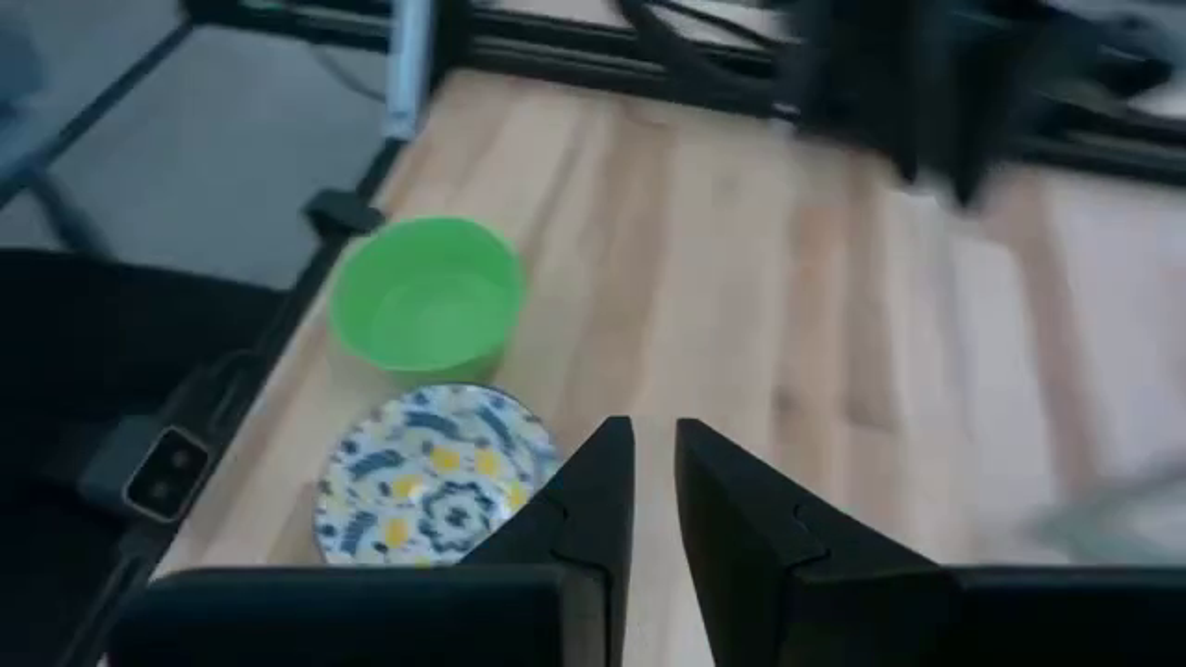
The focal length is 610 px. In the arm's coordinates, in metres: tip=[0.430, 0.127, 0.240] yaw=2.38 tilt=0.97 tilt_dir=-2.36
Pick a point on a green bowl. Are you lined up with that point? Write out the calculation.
Green bowl: at (427, 299)
Where the gripper would land, going straight down: (601, 651)
Offset right in the picture ≈ -0.122 m
Offset up in the picture ≈ 0.221 m
Picture right, in the arm's axes = (cos(yaw), sin(yaw)) = (cos(2.38), sin(2.38)) = (-0.724, 0.690)
Picture up, in the arm's axes = (-sin(yaw), cos(yaw)) = (-0.690, -0.724)
Move = offset right · picture right + offset up · picture up = -0.122 · (-0.724, 0.690) + 0.221 · (-0.690, -0.724) = (-0.064, -0.244) m
New position = tip + move = (0.430, 0.127) + (-0.064, -0.244) = (0.366, -0.117) m
Length of the move = √((-0.064)² + (-0.244)²) = 0.252 m
Lined up (within 0.02 m)? 0.252 ≥ 0.02, so no
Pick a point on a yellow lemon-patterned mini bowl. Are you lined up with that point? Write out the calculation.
Yellow lemon-patterned mini bowl: at (438, 465)
Where the gripper would land, going straight down: (601, 651)
Offset right in the picture ≈ -0.095 m
Offset up in the picture ≈ 0.093 m
Picture right, in the arm's axes = (cos(yaw), sin(yaw)) = (cos(2.38), sin(2.38)) = (-0.724, 0.690)
Picture up, in the arm's axes = (-sin(yaw), cos(yaw)) = (-0.690, -0.724)
Move = offset right · picture right + offset up · picture up = -0.095 · (-0.724, 0.690) + 0.093 · (-0.690, -0.724) = (0.005, -0.133) m
New position = tip + move = (0.430, 0.127) + (0.005, -0.133) = (0.435, -0.006) m
Length of the move = √(0.005² + (-0.133)²) = 0.133 m
Lined up (within 0.02 m)? 0.133 ≥ 0.02, so no
